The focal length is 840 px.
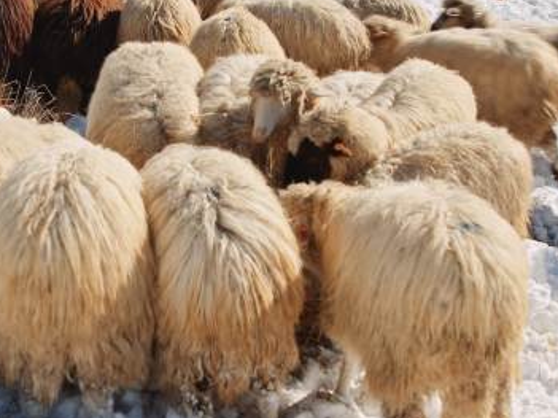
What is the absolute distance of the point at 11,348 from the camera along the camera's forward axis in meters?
3.25

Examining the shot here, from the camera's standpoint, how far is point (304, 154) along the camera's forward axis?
4.40 m

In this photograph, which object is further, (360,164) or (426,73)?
(426,73)

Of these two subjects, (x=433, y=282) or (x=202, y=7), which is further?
(x=202, y=7)

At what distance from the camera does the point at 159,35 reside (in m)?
6.03

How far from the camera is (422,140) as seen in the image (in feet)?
15.0

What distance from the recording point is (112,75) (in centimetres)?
489

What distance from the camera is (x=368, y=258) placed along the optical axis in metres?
3.30

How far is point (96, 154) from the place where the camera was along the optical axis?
11.1 ft

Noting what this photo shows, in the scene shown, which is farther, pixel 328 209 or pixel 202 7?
pixel 202 7

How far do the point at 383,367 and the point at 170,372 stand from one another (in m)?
0.84

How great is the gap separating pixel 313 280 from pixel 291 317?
355 millimetres

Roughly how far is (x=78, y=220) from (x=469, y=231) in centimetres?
144

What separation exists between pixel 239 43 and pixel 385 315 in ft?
9.76

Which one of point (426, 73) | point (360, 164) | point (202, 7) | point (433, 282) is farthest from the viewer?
point (202, 7)

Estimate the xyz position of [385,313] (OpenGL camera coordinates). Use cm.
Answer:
(39, -39, -322)

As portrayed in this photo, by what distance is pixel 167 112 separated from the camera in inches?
181

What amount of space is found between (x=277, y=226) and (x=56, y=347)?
0.99 m

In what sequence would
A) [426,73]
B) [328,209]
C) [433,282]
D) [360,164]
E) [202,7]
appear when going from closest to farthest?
[433,282]
[328,209]
[360,164]
[426,73]
[202,7]

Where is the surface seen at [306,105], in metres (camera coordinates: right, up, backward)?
(0.14, 0.56, -4.57)

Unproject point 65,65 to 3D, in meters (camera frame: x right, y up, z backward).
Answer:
(-1.63, 1.09, -6.28)

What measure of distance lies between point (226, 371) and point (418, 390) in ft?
2.41

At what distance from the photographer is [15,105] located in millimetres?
5683
